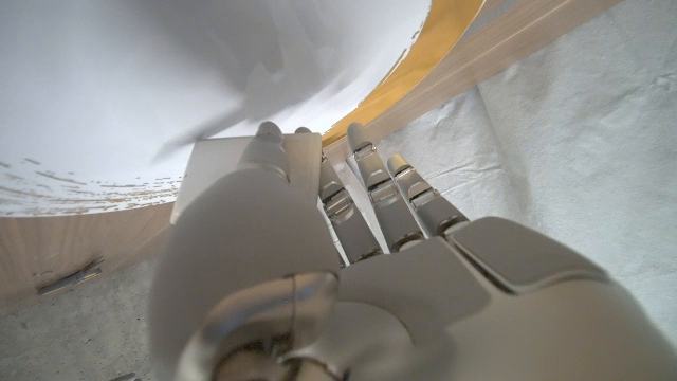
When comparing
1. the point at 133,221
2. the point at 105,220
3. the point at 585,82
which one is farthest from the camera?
the point at 585,82

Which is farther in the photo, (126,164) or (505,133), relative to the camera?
(505,133)

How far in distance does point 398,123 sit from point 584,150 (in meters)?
0.280

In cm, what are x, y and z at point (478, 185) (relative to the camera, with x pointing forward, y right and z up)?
(43.8, 26.8, 2.2)

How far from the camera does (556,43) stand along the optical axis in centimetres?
34.9

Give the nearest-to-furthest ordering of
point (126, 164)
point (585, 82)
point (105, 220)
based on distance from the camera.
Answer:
point (126, 164)
point (105, 220)
point (585, 82)

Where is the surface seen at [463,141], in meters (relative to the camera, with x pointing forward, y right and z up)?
(0.437, 0.240, 0.097)

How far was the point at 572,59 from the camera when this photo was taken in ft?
1.133

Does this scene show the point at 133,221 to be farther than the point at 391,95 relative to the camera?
Yes

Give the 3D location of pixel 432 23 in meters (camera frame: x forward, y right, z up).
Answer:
(0.145, 0.060, 0.099)

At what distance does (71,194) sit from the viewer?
0.422 feet

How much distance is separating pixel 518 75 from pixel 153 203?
1.675 ft

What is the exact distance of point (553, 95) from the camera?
1.190 feet

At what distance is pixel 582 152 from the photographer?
1.182 feet

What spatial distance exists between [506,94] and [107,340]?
1054mm

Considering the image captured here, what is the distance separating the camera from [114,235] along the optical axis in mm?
293

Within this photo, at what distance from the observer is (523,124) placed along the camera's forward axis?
0.387m

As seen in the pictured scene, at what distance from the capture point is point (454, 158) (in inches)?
17.78

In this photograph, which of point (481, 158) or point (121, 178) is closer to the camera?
point (121, 178)

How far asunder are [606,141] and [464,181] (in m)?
0.189

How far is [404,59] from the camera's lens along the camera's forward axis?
176mm

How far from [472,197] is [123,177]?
496 mm

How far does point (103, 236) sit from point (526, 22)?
498 millimetres
